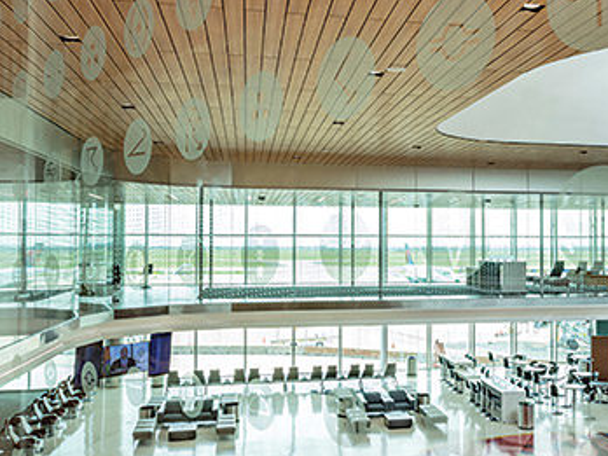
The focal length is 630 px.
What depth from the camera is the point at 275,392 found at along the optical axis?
47.6 feet

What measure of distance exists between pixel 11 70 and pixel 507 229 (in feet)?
40.2

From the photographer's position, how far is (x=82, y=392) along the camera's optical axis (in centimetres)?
324

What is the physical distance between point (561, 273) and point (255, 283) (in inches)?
231

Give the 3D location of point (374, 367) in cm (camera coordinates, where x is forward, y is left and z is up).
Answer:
(1552, -187, -353)

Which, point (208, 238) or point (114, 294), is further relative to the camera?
point (208, 238)

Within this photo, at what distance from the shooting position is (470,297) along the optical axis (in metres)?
10.5

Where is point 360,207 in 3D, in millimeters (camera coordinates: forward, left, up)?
(12921, -1260, 382)

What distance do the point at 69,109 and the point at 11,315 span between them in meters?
1.06

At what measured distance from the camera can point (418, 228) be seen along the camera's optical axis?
12.8m

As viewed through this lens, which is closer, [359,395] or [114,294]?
[114,294]

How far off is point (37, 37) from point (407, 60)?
13.8ft

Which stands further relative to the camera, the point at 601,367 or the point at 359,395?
the point at 601,367

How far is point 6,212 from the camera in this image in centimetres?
249

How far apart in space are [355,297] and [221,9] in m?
6.01

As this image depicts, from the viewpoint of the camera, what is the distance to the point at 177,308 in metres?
8.87

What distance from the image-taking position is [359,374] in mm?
14979

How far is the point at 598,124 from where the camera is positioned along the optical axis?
32.2 feet

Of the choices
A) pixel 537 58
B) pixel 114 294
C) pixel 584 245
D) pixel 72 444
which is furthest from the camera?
pixel 584 245

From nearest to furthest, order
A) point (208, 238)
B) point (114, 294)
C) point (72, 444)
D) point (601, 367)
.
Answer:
point (72, 444) < point (114, 294) < point (208, 238) < point (601, 367)

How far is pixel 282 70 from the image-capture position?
6.01 metres

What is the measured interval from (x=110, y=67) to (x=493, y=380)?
35.5 feet

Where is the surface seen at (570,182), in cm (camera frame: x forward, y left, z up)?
(1285, -573, 95)
